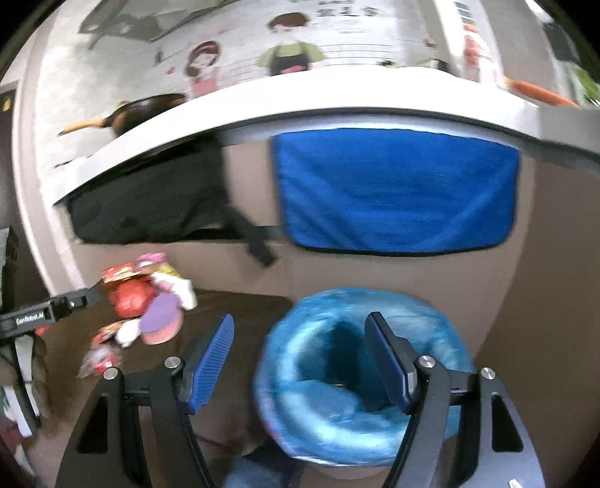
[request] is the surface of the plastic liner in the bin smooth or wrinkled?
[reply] wrinkled
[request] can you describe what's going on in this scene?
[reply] a gripper with two fingers is pointed at a bin lined with a blue plastic bag, below a kitchen counter. two cloths, one blue and one black, hang under the counter edge, and a pan sits on top at the left. there's a pile of colorful items to the left of the bin, with another gripper reaching in from the side.
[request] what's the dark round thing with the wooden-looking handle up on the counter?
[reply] a frying pan
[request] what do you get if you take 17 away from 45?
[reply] 28
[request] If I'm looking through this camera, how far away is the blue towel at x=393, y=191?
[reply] ~26.5 cm
